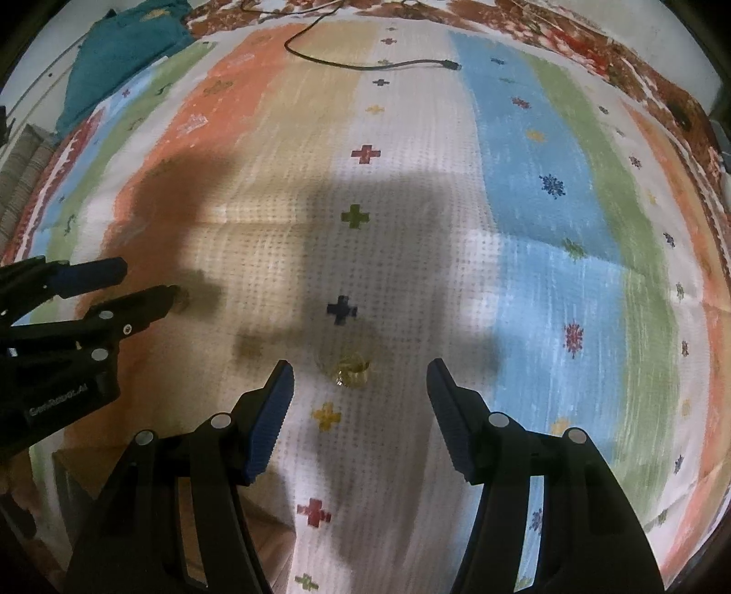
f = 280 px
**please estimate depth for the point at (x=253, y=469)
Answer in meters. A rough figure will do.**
About 0.07 meters.

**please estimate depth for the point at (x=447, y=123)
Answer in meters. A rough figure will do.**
About 0.19 meters.

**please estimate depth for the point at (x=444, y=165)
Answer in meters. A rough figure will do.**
About 0.17 meters.

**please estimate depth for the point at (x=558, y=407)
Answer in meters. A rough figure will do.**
About 0.13 meters.

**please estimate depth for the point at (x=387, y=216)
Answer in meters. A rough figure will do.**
About 0.16 meters.

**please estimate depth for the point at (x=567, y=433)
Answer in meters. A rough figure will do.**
About 0.06 meters.

